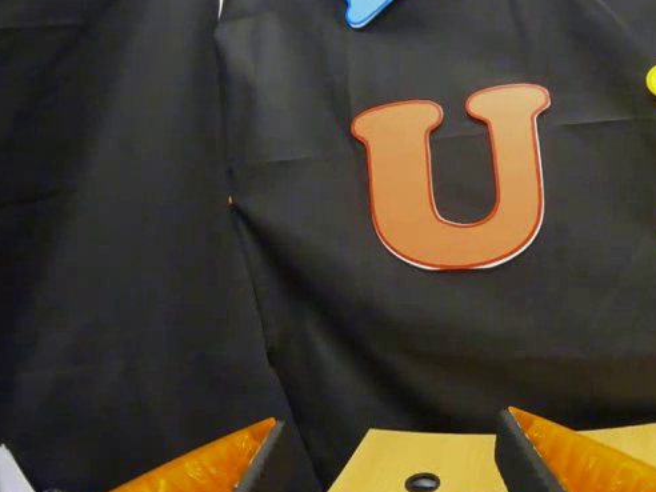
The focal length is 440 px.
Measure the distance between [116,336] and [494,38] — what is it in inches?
32.97

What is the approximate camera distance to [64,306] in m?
0.627

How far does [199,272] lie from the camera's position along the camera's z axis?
78.2cm

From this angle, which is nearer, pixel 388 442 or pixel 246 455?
pixel 246 455

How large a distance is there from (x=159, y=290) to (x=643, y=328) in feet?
2.605

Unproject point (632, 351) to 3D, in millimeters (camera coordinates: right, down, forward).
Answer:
(424, 176, 469)

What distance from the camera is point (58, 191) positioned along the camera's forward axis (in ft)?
2.034

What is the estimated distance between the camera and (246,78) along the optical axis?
789 millimetres

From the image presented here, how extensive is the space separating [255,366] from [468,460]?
1.528 feet

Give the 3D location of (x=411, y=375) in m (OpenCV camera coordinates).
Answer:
(0.135, 0.249, 0.674)

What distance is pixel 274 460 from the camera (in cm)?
12.5

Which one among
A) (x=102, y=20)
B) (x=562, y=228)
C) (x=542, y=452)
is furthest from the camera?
(x=102, y=20)

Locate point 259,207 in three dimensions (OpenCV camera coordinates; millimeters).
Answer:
(-128, -80, 770)

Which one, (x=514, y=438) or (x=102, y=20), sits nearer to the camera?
(x=514, y=438)

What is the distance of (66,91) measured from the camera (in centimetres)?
61.0

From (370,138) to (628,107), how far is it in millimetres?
407

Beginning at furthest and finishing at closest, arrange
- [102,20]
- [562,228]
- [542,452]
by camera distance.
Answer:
[102,20] → [562,228] → [542,452]

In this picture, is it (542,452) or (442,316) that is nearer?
(542,452)

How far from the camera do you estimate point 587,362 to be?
1.670 feet

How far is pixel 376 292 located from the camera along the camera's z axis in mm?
671

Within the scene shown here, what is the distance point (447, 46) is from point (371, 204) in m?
0.318

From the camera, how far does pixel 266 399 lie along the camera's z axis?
840 mm

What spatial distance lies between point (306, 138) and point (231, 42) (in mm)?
331
